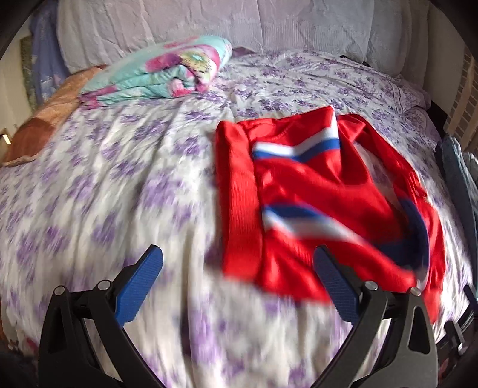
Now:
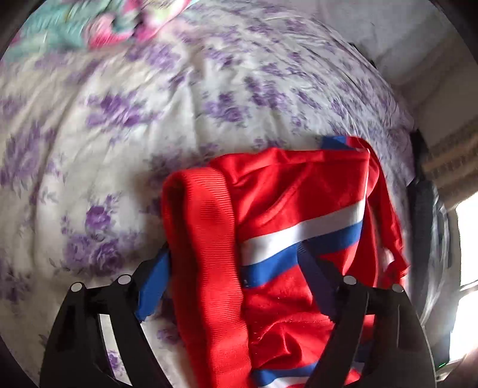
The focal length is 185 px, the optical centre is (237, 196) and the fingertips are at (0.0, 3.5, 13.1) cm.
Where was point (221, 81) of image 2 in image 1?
[246, 104]
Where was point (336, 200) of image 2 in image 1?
[311, 129]
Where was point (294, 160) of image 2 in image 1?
[283, 121]
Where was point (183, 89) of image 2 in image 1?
[227, 108]
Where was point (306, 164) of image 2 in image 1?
[290, 121]
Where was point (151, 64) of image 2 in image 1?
[209, 100]
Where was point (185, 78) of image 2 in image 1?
[227, 105]
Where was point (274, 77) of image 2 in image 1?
[280, 97]
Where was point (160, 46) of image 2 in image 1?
[211, 93]
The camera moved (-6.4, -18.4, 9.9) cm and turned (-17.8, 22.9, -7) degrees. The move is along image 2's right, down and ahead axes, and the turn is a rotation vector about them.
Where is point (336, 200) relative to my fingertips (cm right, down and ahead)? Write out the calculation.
Match in image 1: (311, 129)
Lens distortion: large, but it mostly cancels out here
Without the rotation = (311, 129) rotated by (17.8, -22.9, 7) degrees = (250, 69)
Disparity in y = 69 - 200 = -131 px
Pixels from centre = 69 - 196 = -127 px
Depth = (focal length * move down - pixels from centre * move ahead) / disparity = (185 * (-18.4) - (-127) * 9.9) / (-131) = (-3404 - (-1257.3)) / (-131) = -2146.7 / (-131) = 16.4 cm
Right of the camera ~ 9.8 cm
Down from the camera ~ 0.4 cm
From the fingertips = (right, down, depth) - fingertips = (9.8, 0.4, 16.4) - (0.0, 3.5, 13.1) = (9.8, -3.1, 3.3) cm
Between the fingers? no
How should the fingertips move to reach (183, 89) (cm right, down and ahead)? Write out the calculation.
Match in image 1: (227, 108)
Lens distortion: large, but it mostly cancels out here
Without the rotation = (227, 108) rotated by (17.8, -22.9, 7) degrees = (153, -2)
Disparity in y = -2 - 89 = -91 px
Pixels from centre = -2 - 196 = -198 px
Depth = (focal length * move down - pixels from centre * move ahead) / disparity = (185 * (-18.4) - (-198) * 9.9) / (-91) = (-3404 - (-1960.2)) / (-91) = -1443.8 / (-91) = 15.9 cm
Right of the camera ~ -5.5 cm
Down from the camera ~ -11.0 cm
From the fingertips = (right, down, depth) - fingertips = (-5.5, -11.0, 15.9) - (0.0, 3.5, 13.1) = (-5.5, -14.5, 2.8) cm
Between the fingers? no
